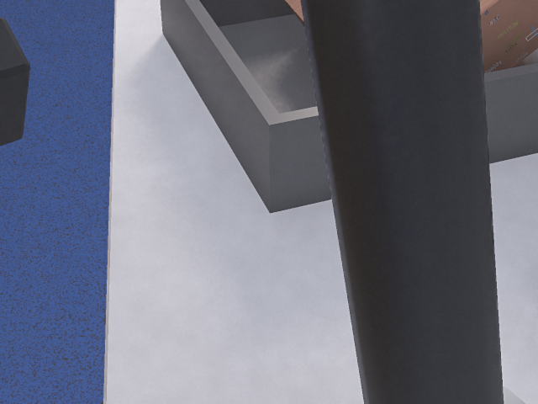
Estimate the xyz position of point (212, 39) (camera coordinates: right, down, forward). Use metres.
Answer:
(-0.044, -0.126, 0.755)

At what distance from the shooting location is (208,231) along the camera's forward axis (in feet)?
2.244

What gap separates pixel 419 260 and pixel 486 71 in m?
0.482

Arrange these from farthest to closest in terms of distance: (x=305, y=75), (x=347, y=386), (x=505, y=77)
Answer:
(x=305, y=75), (x=505, y=77), (x=347, y=386)

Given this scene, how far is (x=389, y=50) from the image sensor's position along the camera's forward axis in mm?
254

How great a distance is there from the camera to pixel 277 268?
25.65 inches

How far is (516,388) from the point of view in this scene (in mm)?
565

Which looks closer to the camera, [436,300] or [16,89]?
[436,300]

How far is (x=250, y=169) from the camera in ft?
2.375

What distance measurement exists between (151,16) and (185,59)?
122 millimetres

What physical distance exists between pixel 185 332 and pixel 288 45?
14.91 inches

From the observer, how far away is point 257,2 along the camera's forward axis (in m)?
0.929

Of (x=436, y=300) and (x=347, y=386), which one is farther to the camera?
(x=347, y=386)

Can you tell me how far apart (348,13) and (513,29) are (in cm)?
50.7

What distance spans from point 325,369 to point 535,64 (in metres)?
0.296

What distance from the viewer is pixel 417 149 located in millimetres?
269

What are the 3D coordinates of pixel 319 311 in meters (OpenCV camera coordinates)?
(0.032, 0.070, 0.617)

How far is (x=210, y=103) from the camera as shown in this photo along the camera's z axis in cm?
80.1

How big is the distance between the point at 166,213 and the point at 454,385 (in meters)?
0.413

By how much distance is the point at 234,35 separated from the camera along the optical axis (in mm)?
915

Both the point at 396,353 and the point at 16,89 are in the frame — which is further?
the point at 16,89

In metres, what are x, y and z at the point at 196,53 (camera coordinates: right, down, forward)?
(-0.061, -0.124, 0.812)

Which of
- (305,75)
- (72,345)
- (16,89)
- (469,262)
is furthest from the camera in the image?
(72,345)
